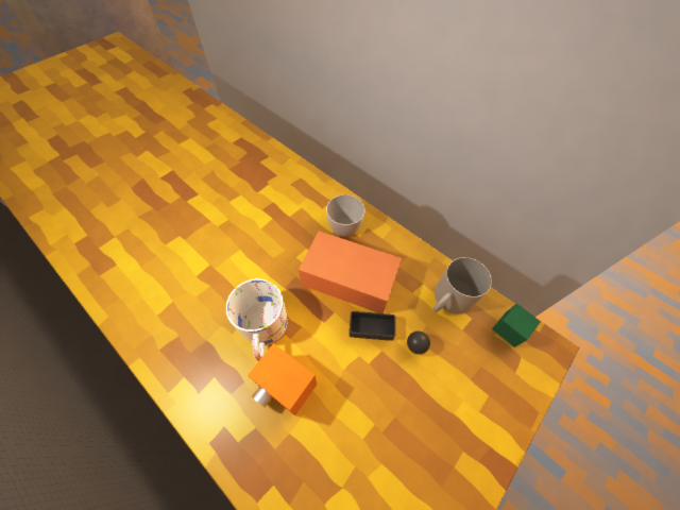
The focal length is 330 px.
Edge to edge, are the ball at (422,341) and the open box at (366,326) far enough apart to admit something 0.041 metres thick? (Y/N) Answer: N
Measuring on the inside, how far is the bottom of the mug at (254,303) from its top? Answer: 0.091 metres
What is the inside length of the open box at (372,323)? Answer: 0.082 metres
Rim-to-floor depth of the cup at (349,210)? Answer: 0.066 metres
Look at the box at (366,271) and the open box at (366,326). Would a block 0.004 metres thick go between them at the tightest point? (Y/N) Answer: Y
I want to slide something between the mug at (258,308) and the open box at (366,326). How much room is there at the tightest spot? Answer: 0.122 metres
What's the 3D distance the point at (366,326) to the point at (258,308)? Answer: 0.218 metres
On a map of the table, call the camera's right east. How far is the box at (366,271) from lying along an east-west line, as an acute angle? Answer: 21 deg
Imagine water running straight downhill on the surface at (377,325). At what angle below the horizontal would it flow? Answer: 0 deg
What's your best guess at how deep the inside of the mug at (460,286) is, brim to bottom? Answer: 0.085 metres
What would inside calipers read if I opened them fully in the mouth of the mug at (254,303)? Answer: 0.092 metres
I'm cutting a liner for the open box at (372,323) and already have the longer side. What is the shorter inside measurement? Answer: 0.039 metres
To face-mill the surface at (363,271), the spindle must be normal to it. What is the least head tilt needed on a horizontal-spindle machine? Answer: 90 deg
